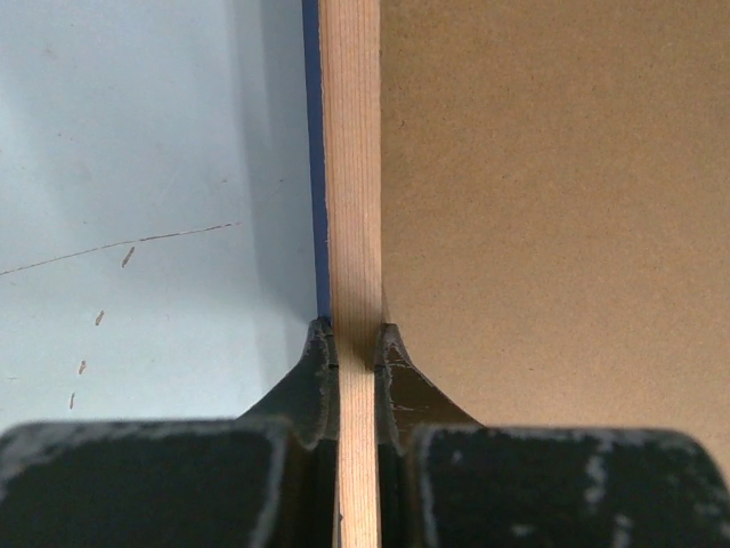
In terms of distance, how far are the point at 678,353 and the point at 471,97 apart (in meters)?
0.140

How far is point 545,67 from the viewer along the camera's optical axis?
5.72 inches

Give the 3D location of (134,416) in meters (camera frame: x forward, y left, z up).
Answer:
(0.148, 0.070, -0.043)

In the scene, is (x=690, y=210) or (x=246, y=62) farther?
(x=690, y=210)

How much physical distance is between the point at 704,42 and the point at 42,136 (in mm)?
196

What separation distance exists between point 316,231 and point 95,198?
58 mm

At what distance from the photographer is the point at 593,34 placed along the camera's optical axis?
0.147 metres

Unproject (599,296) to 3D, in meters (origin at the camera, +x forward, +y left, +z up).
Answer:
(0.179, -0.086, -0.008)

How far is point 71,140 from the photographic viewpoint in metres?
0.121

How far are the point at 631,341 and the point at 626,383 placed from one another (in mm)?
19

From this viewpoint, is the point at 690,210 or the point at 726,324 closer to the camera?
the point at 690,210

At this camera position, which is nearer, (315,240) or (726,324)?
(315,240)

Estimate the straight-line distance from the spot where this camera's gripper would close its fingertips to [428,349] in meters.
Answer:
0.030

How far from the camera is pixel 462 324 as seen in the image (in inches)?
6.64

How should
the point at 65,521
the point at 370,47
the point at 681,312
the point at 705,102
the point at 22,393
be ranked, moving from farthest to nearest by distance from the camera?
the point at 681,312
the point at 705,102
the point at 22,393
the point at 370,47
the point at 65,521

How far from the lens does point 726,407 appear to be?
216 millimetres

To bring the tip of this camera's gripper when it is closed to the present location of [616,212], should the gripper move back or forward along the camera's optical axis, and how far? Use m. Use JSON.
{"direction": "forward", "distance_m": 0.020}

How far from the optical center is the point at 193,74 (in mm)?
125

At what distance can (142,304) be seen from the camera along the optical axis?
13.9 centimetres

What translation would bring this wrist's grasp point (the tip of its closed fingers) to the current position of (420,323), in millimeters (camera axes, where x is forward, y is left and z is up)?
(15, -19, 3)

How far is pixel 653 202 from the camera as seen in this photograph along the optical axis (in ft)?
0.562

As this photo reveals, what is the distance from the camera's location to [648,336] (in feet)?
0.628

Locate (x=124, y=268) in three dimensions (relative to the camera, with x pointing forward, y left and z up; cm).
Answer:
(13.4, 6.6, 0.1)

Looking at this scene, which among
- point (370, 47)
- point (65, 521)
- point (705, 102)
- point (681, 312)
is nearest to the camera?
point (65, 521)

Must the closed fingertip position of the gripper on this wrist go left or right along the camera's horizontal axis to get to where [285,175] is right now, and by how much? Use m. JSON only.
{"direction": "left", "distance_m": 0.022}

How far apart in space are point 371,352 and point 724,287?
0.517ft
